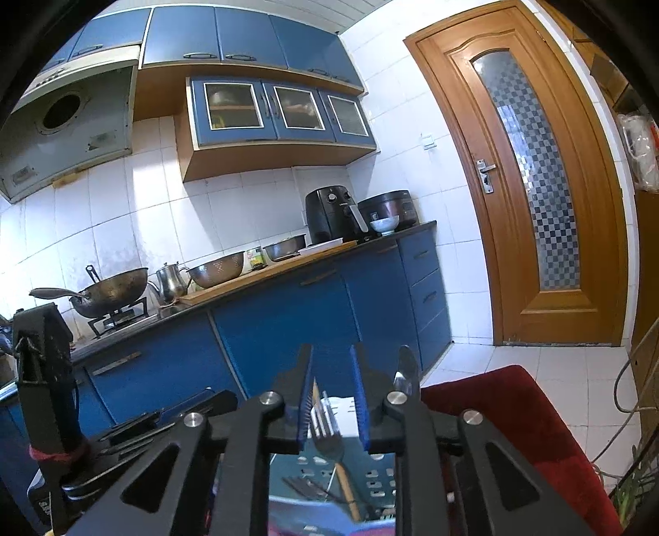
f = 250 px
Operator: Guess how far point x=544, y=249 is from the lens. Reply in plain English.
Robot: The estimated depth of point x=544, y=249 from the camera is 0.934 meters.
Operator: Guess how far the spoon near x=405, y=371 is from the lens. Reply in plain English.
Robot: The estimated depth of the spoon near x=405, y=371 from the camera is 0.152 meters.
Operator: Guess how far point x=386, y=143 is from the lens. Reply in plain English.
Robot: The estimated depth of point x=386, y=143 from the camera is 1.390 meters.
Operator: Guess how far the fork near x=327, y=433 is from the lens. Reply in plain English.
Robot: The estimated depth of the fork near x=327, y=433 from the camera is 0.164 meters.
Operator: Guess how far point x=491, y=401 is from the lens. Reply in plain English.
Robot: The estimated depth of point x=491, y=401 from the camera is 0.297 meters.
